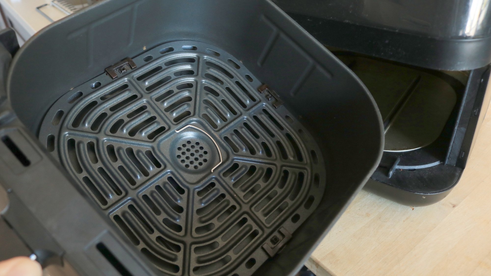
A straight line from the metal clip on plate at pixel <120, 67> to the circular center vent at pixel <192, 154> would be 9 cm long.
